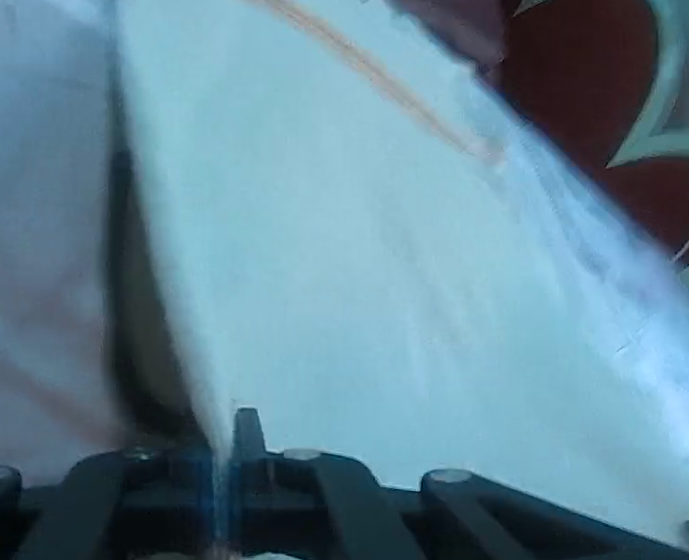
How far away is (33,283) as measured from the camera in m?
0.149

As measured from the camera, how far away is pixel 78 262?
16.0cm

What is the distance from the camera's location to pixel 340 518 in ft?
0.283

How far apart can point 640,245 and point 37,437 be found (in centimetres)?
99.1

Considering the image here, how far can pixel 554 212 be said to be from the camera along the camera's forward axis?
62.5 cm

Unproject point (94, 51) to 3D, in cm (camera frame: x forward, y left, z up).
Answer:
(21.1, 8.2, 7.8)

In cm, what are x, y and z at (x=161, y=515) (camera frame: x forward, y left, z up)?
(9.6, 2.6, -3.6)

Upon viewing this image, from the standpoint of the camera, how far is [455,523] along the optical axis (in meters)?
0.088

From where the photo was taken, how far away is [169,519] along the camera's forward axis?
0.317 ft

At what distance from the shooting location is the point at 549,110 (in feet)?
5.870

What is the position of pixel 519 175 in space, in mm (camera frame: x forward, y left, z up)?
(598, -159, 92)

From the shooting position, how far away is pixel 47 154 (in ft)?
0.550

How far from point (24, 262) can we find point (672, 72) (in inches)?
68.13

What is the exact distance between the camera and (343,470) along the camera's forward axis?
10.4cm
